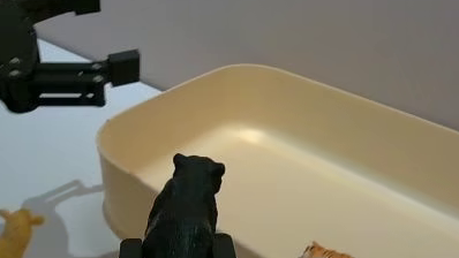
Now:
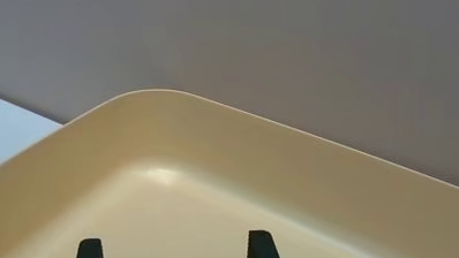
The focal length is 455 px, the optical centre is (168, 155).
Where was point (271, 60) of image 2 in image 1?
[347, 43]
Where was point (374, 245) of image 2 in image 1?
[421, 195]
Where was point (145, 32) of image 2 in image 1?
[248, 20]
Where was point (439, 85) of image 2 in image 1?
out of view
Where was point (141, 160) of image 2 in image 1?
[234, 122]
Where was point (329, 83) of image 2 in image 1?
[392, 62]
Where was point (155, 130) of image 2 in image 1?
[248, 98]
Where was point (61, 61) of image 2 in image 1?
[175, 43]
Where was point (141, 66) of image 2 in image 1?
[241, 47]
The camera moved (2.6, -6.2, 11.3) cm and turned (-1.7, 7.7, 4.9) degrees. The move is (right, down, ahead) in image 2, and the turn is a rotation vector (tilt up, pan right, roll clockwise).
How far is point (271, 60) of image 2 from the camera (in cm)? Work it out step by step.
Same point in image 1: (347, 43)
Lens distortion: small
With the camera's turn undone = (347, 43) rotated by (1.7, -7.7, -4.9) degrees = (270, 22)
Disparity in y = 22 - 60 = -38 px
Pixels from centre = 22 - 155 = -133 px
Depth = (focal length * move down - pixels from centre * move ahead) / disparity = (455 * (-6.2) - (-133) * 11.3) / (-38) = (-2821 - (-1502.9)) / (-38) = -1318.1 / (-38) = 34.7 cm
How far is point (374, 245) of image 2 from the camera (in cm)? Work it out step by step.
Same point in image 1: (421, 195)
Lens distortion: small
With the camera's turn undone = (421, 195) rotated by (1.7, -7.7, -4.9) degrees = (348, 162)
Disparity in y = 162 - 245 = -83 px
Pixels from centre = 162 - 155 = 7 px
Depth = (focal length * move down - pixels from centre * move ahead) / disparity = (455 * (-6.2) - 7 * 11.3) / (-83) = (-2821 - 79.1) / (-83) = -2900.1 / (-83) = 34.9 cm
